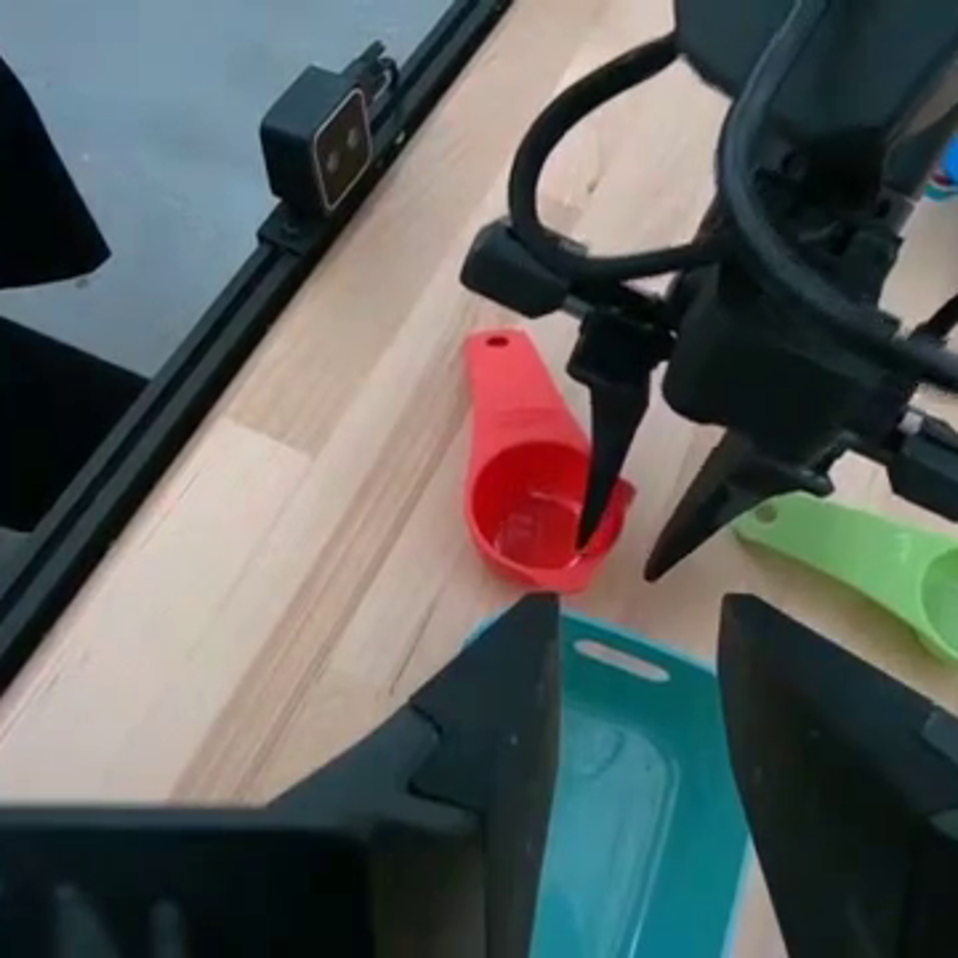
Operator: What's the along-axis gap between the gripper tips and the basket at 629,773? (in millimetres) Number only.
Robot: 163
